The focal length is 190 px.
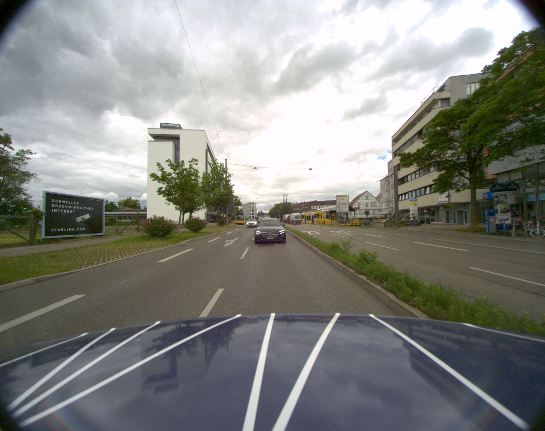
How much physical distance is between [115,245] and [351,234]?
1756 centimetres

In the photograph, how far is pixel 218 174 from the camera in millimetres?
26926

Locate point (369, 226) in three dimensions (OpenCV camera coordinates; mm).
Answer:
(14803, 1318, 29665)

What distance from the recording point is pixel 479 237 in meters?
13.5

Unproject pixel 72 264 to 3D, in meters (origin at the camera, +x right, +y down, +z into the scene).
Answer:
(-7.67, 1.76, 7.29)

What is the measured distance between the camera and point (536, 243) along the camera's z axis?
10681 mm

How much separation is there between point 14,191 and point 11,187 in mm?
3791

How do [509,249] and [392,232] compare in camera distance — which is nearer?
[509,249]

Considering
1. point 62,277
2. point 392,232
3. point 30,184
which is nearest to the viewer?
point 62,277

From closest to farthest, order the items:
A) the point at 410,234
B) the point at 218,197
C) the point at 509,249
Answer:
1. the point at 509,249
2. the point at 410,234
3. the point at 218,197

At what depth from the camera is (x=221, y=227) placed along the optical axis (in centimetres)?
2872

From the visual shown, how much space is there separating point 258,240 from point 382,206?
207 ft

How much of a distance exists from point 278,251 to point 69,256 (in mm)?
9370

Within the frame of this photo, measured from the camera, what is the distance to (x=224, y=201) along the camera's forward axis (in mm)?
29222

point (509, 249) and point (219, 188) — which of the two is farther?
point (219, 188)

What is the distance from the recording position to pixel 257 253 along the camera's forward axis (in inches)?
357

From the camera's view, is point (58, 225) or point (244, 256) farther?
point (58, 225)

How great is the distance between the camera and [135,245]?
11462 millimetres

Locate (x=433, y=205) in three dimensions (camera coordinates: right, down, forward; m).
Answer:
(29.39, -2.32, 35.09)

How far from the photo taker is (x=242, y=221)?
49386 mm

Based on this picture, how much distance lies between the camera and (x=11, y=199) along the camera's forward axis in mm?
27190

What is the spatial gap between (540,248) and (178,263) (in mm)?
17457

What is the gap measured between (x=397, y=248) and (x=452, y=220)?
33.4m
